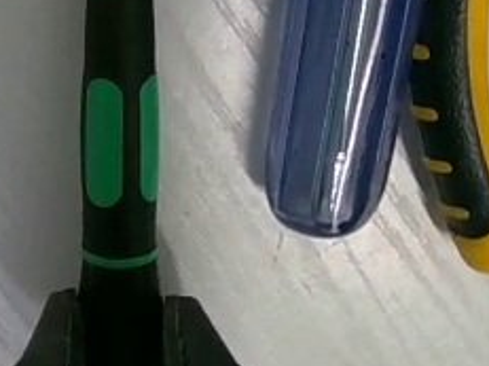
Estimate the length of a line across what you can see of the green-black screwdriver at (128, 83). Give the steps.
Actual size ≈ 1.1 cm
Opposite edges: (83, 85), (155, 83)
Size in pixels = √((155 − 83)² + (85 − 83)²) = 72 px
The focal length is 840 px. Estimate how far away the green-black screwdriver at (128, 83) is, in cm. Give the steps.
Distance from the camera = focal length × actual size ÷ size in pixels = 840 × 1.1 ÷ 72 = 12.8 cm
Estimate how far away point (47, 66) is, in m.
0.137
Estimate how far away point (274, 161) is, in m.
0.138
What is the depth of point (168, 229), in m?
0.149
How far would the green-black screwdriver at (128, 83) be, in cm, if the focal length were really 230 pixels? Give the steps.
Distance from the camera = focal length × actual size ÷ size in pixels = 230 × 1.1 ÷ 72 = 3.5 cm
